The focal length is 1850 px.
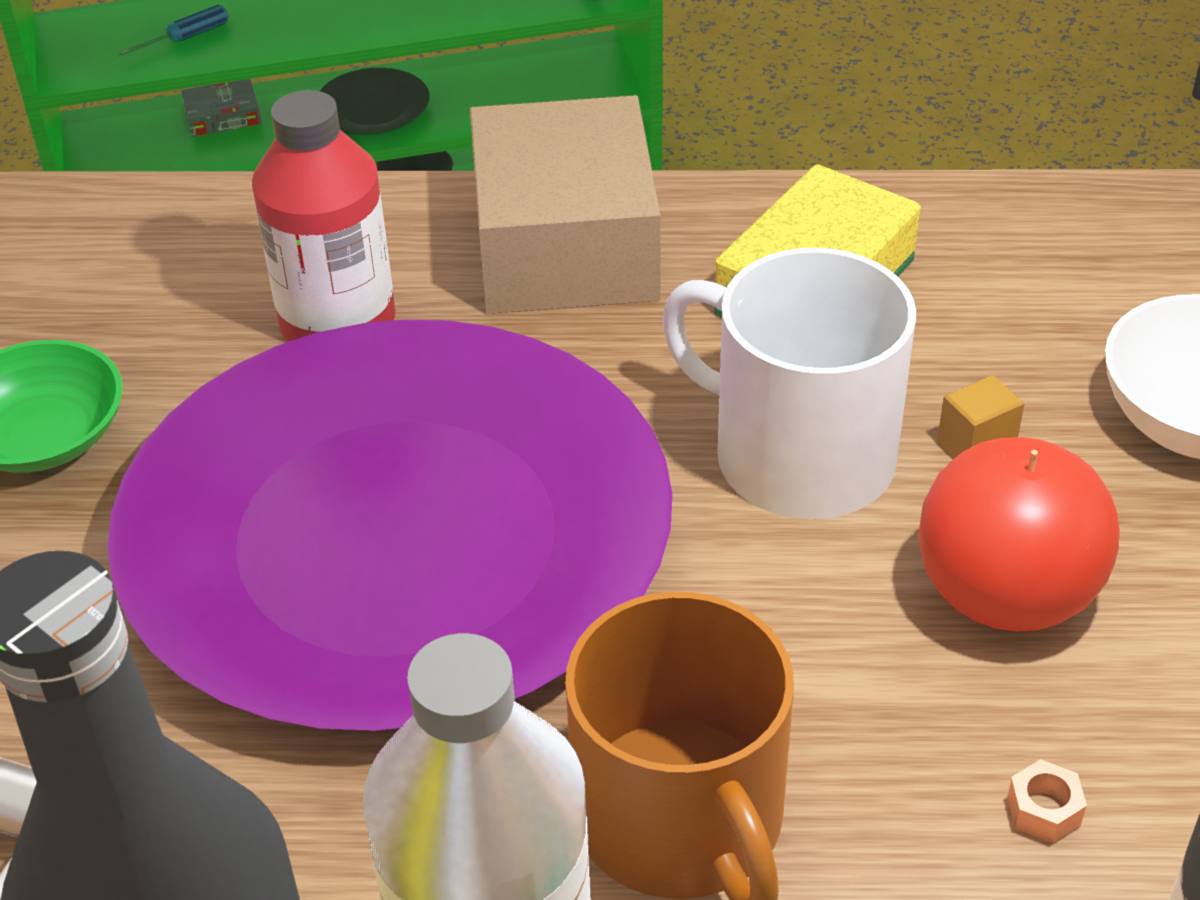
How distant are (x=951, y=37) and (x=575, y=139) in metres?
1.815

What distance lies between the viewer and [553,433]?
863mm

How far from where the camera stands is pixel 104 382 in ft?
2.909

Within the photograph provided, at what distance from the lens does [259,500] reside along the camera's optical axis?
84.4cm

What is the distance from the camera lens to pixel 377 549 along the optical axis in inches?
32.32

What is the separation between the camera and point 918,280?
3.121 ft

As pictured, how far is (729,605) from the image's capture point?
27.27 inches

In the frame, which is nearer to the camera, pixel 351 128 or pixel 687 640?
pixel 687 640

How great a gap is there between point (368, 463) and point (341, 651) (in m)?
0.112

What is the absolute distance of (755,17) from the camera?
2.686 metres

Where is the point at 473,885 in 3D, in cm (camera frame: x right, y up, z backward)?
(-3.7, -12.9, -54.8)

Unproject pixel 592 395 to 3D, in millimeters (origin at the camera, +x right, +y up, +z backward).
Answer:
(-4, 25, -866)

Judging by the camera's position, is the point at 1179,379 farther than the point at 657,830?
Yes

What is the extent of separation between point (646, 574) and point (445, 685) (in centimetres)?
26.2

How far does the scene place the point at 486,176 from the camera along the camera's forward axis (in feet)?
3.050

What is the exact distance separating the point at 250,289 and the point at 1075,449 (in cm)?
42.2

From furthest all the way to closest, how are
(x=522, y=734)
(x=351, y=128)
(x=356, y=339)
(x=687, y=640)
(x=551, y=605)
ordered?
(x=351, y=128)
(x=356, y=339)
(x=551, y=605)
(x=687, y=640)
(x=522, y=734)

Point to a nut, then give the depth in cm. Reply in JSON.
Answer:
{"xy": [1053, 786], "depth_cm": 72.2}

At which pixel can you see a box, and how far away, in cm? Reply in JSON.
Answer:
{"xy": [565, 204], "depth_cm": 91.2}
